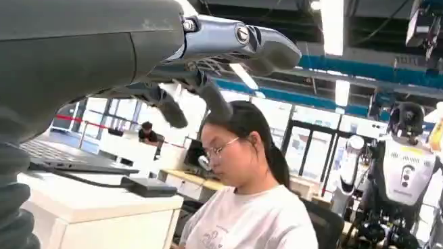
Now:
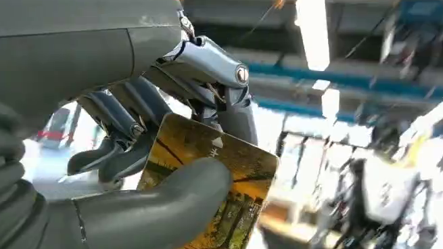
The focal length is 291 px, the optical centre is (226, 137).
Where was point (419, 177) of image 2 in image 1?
[439, 162]
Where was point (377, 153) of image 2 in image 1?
[395, 137]
